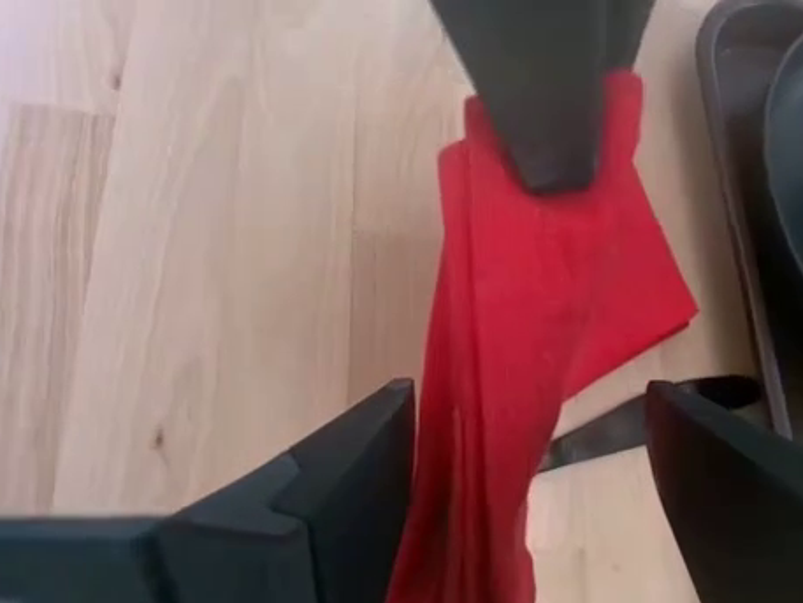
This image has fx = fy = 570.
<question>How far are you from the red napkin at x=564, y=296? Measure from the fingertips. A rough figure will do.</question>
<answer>3cm</answer>
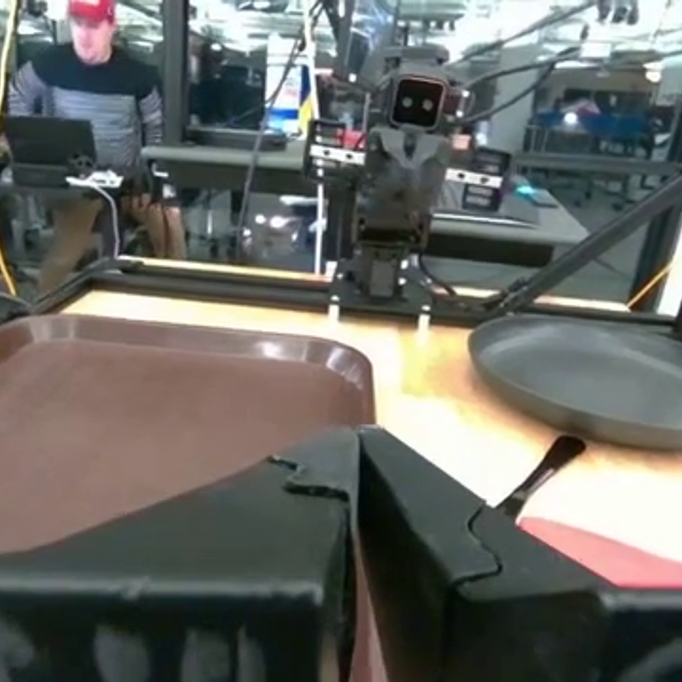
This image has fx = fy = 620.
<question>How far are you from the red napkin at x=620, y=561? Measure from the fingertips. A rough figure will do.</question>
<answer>31cm</answer>
